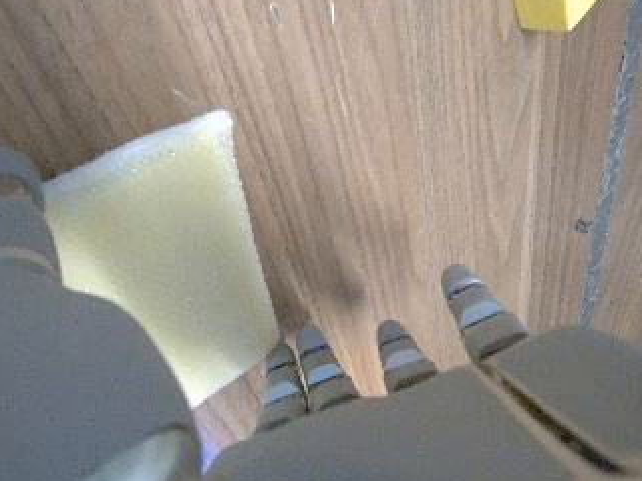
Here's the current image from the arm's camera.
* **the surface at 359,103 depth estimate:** 0.198 m
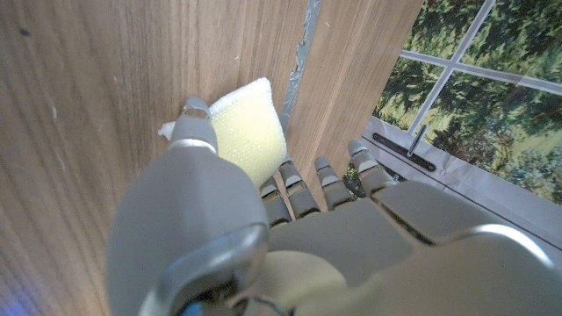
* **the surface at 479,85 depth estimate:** 0.293 m
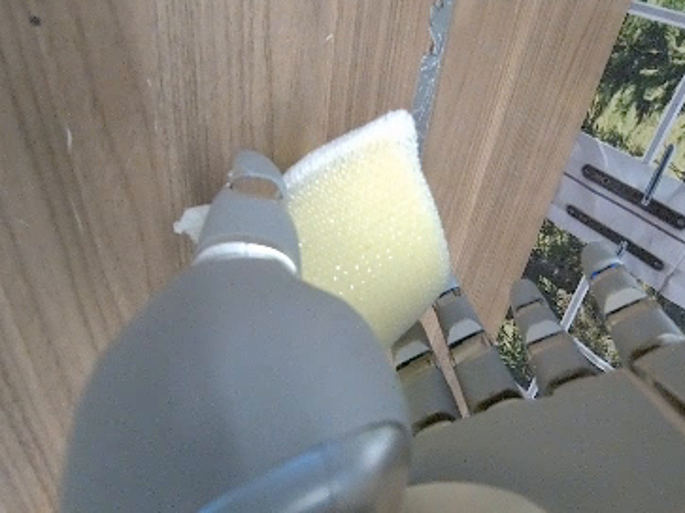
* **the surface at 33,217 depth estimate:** 0.195 m
